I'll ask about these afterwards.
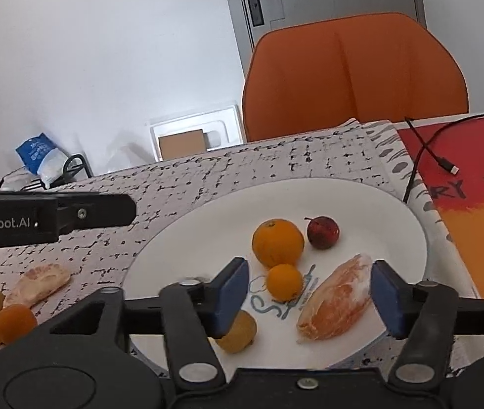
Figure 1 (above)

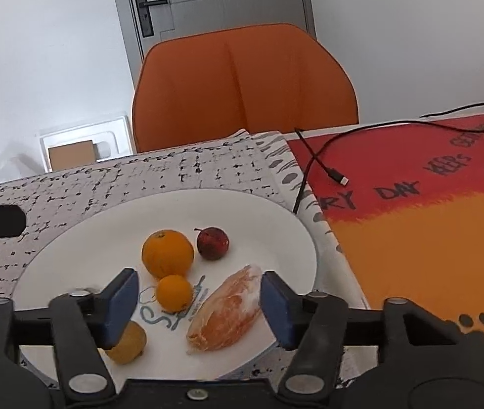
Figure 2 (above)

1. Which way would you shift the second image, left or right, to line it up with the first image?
Right.
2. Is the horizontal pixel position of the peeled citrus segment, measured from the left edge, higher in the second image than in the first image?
No.
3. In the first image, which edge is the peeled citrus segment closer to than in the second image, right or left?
Right.
